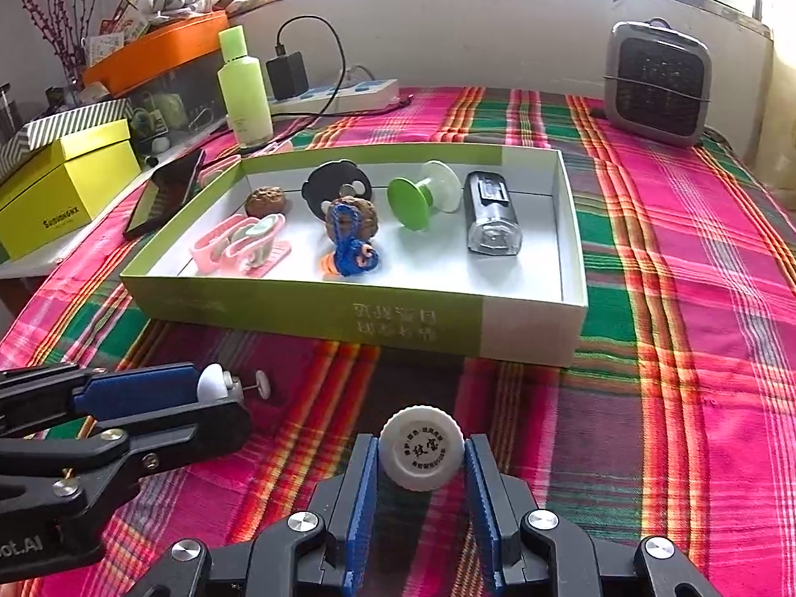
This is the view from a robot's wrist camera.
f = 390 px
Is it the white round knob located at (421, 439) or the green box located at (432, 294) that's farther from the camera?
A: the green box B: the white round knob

A: the green box

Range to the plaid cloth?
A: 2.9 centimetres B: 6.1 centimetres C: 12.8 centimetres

C: 12.8 centimetres

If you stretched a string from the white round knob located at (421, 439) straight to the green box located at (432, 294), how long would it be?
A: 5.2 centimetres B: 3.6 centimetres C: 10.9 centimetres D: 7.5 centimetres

A: 5.2 centimetres

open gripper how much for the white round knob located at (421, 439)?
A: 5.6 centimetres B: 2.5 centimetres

B: 2.5 centimetres

